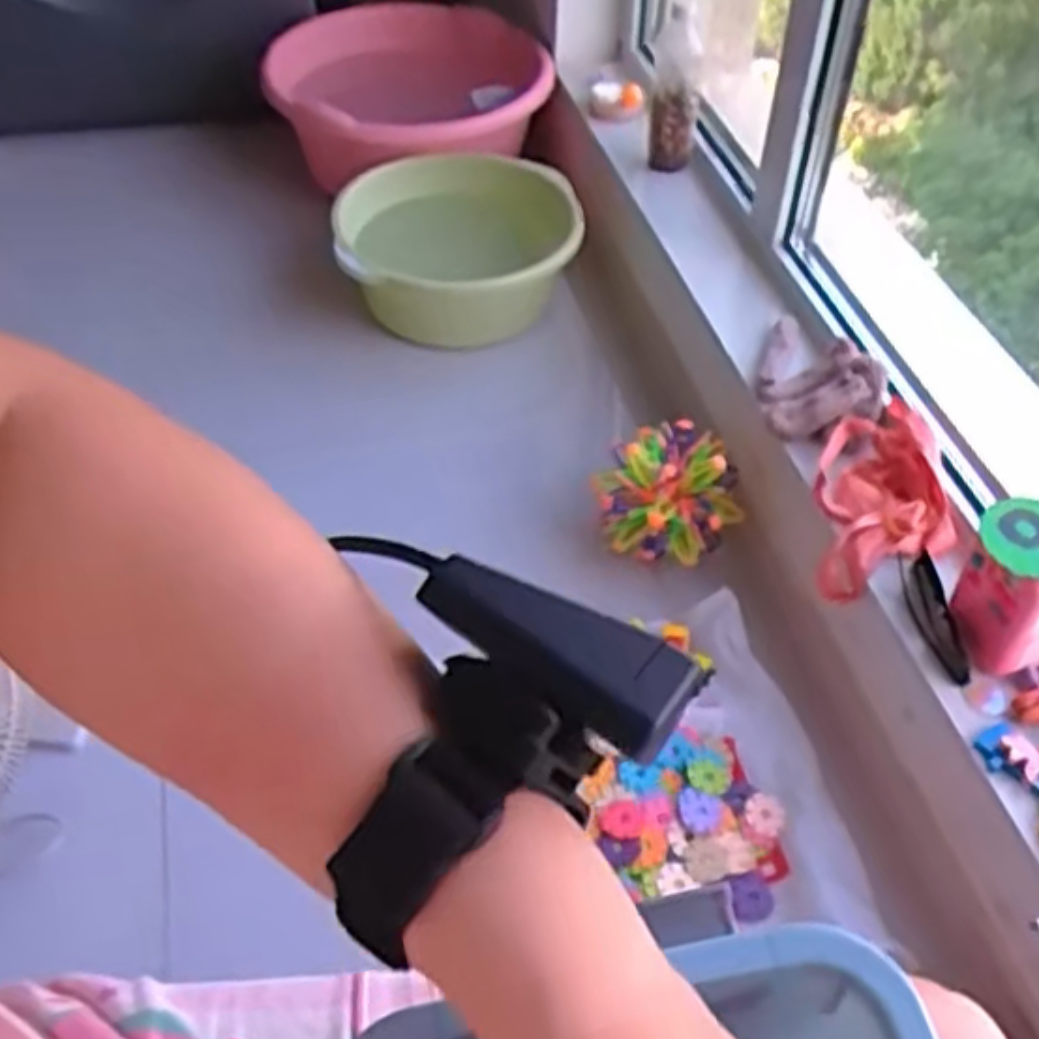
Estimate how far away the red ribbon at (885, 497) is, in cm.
110.6
